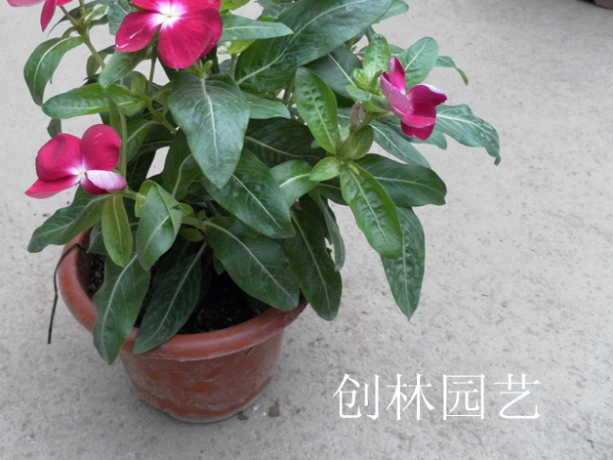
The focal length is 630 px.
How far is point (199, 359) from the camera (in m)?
0.392
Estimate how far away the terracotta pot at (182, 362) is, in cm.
45.2
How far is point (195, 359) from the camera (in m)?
0.392
